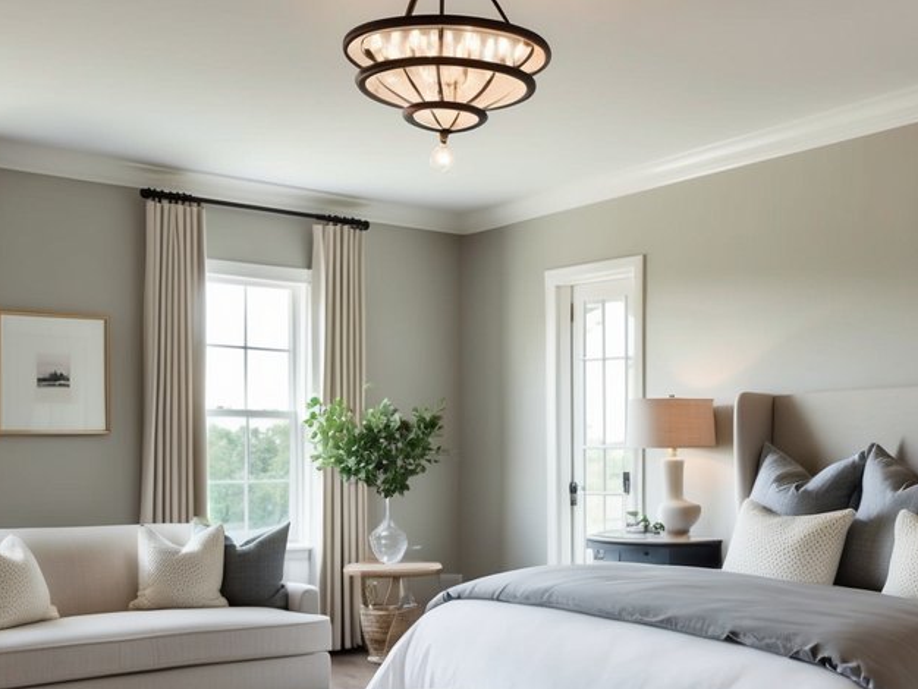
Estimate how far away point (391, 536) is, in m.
6.379
